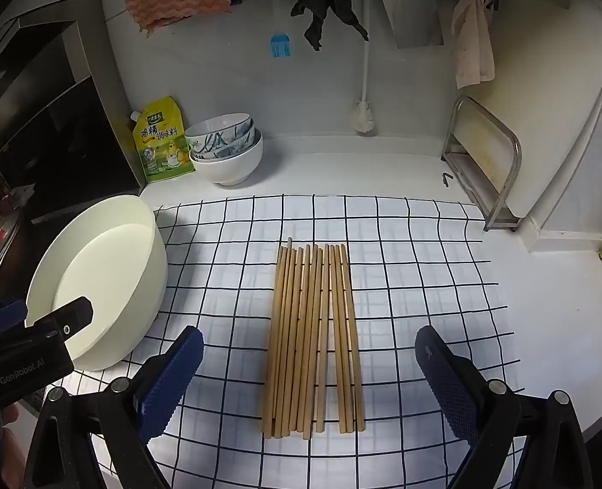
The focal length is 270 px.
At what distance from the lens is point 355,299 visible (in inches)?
12.18

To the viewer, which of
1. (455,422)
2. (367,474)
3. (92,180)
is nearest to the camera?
(455,422)

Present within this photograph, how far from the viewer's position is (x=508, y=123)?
10.62 inches

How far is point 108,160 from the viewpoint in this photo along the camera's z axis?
0.436 meters

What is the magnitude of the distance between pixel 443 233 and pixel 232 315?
0.322m

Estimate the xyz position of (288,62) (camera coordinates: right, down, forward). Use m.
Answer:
(-0.026, -0.329, 0.392)

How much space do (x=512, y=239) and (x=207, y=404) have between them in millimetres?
519

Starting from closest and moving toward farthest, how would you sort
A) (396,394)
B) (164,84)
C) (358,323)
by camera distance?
(396,394) → (358,323) → (164,84)

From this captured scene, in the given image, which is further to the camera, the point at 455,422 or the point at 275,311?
the point at 275,311

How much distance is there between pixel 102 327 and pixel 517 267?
0.624 m

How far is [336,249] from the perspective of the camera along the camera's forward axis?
0.357 meters

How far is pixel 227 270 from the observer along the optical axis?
0.351m

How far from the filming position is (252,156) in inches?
16.64

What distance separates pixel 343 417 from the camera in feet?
0.723

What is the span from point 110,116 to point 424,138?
2.106ft

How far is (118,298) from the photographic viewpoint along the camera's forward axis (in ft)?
0.994

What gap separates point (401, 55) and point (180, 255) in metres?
0.507

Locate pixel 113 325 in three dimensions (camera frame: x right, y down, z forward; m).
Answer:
(-0.201, 0.082, 0.219)

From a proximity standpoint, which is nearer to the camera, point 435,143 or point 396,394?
point 396,394

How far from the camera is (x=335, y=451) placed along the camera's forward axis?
19.8 cm

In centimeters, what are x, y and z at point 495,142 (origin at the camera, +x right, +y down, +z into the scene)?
(30.9, -17.1, 31.7)

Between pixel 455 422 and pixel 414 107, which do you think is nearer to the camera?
pixel 455 422

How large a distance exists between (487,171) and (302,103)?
35.6 centimetres
